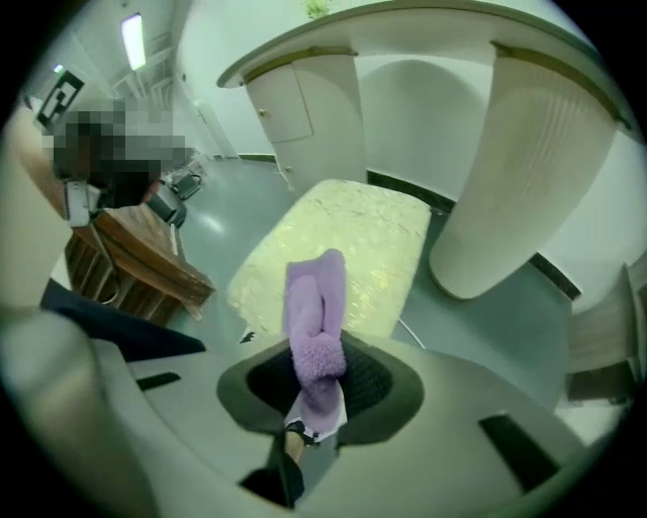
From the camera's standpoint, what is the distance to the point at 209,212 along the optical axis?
4.449ft

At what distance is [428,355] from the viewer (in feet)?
0.197

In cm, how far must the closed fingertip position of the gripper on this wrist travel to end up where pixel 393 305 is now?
11.3

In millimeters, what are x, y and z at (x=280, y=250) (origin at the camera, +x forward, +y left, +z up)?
(238, 66, 13)

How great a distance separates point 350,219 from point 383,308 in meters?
0.148

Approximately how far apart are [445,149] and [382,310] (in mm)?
817

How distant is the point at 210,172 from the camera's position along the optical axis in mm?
2245

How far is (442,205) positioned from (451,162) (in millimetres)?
260

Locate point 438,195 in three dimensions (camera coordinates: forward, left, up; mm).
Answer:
(691, -647, 350)

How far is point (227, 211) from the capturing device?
1.263m

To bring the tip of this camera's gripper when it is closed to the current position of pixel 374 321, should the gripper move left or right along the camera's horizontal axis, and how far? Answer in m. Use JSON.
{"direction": "right", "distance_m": 0.067}

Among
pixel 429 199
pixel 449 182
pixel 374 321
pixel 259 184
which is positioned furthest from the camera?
pixel 259 184

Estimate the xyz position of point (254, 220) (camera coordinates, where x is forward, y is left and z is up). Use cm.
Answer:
(108.4, 51.3, 29.3)

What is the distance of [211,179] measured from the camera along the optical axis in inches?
77.91

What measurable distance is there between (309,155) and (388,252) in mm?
463

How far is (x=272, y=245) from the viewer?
249mm

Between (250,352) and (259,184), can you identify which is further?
(259,184)

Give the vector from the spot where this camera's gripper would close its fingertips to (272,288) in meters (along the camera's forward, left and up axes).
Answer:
(0.095, 0.061, 0.012)

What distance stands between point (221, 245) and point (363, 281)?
114.9cm

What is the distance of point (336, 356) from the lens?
0.276 feet

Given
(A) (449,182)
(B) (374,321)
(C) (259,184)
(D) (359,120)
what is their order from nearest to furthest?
(B) (374,321) < (D) (359,120) < (A) (449,182) < (C) (259,184)

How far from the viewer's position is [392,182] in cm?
84.4

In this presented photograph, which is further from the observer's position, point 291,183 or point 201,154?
point 201,154

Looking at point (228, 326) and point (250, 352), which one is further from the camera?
point (228, 326)

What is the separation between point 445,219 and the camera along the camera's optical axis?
705mm

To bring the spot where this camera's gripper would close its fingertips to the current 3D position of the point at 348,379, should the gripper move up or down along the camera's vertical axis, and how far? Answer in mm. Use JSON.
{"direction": "down", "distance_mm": 25}

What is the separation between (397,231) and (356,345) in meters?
0.189
